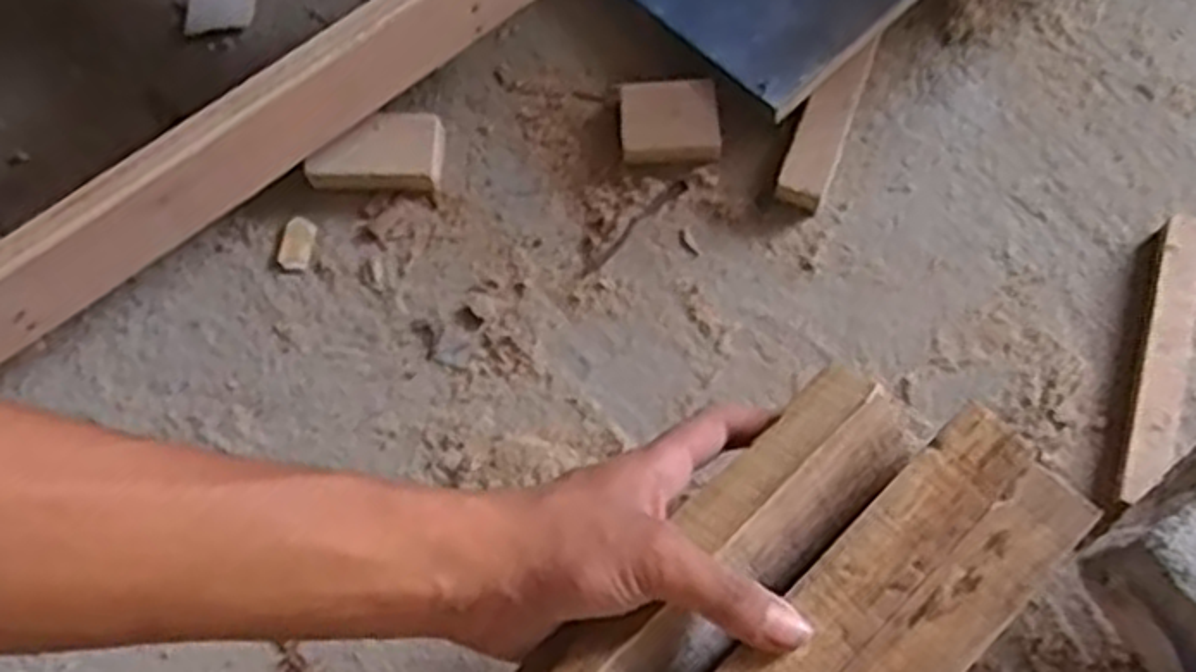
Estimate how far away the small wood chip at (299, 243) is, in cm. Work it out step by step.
Endpoints: (303, 216), (289, 271)
Actual size: about 3.0 cm
Size in the image = sqrt((303 - 289)^2 + (271 - 216)^2) = 57 px
Focal length: about 1090 px
Depth = focal length * actual size / size in the image = 1090 * 3.0 / 57 = 57.4 cm
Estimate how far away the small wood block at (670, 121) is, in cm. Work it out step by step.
Endpoints: (619, 121), (719, 121)
Actual size: about 5.4 cm
Size in the image = 719 - 619 = 100 px
Depth = focal length * actual size / size in the image = 1090 * 5.4 / 100 = 58.9 cm
